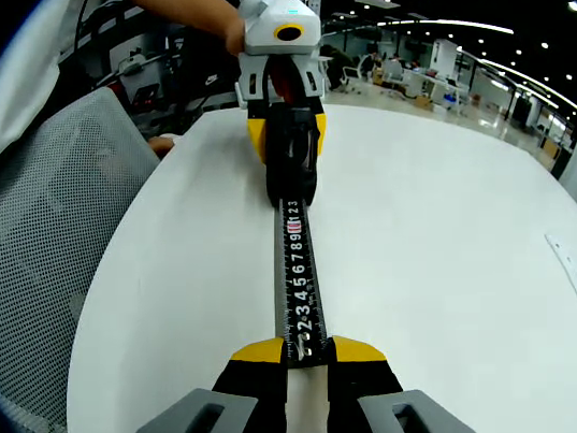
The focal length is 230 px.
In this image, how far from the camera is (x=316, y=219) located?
0.210 meters

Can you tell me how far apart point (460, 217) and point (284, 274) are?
20.8 centimetres

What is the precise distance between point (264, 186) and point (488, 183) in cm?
35.3

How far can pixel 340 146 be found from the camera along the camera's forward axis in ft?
1.076

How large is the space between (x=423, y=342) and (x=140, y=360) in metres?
0.194

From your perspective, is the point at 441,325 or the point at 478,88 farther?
the point at 478,88

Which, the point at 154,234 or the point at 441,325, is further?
the point at 154,234

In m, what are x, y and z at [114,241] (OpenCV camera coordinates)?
(-0.188, 0.024, 0.192)

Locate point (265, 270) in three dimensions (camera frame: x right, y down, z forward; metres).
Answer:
(-0.017, 0.041, 0.169)

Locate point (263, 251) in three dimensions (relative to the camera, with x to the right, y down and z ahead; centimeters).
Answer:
(-2.0, 2.9, 18.2)

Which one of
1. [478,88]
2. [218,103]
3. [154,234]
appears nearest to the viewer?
[154,234]

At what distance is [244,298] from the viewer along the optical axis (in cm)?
15.1

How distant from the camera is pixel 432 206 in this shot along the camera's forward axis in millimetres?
217

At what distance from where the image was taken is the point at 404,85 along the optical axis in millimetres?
3566

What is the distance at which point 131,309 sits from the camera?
0.446 feet

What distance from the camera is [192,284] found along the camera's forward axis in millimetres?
159

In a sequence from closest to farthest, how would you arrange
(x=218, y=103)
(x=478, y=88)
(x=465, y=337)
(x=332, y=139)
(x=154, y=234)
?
(x=465, y=337) < (x=154, y=234) < (x=332, y=139) < (x=218, y=103) < (x=478, y=88)

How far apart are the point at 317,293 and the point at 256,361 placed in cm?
6.8

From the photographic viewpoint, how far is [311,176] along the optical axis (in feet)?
0.671

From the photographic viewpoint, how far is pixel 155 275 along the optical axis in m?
0.162

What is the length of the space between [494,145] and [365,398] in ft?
2.358

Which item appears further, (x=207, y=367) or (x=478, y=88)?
(x=478, y=88)
